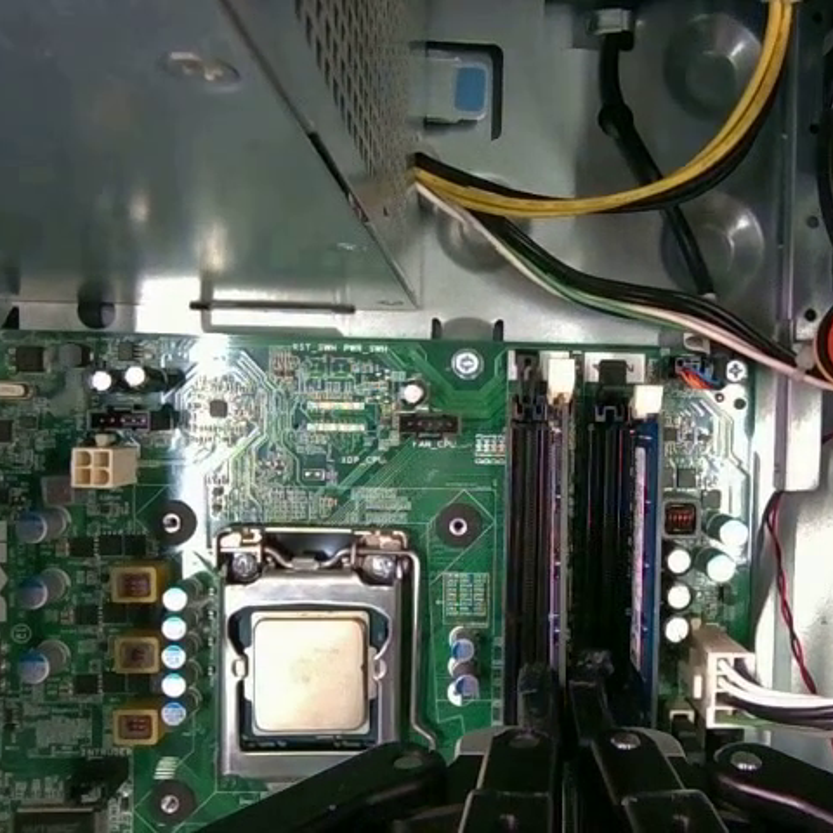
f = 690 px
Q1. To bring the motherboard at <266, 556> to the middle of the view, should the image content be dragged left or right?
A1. right

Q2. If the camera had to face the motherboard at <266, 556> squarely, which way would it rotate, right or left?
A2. left

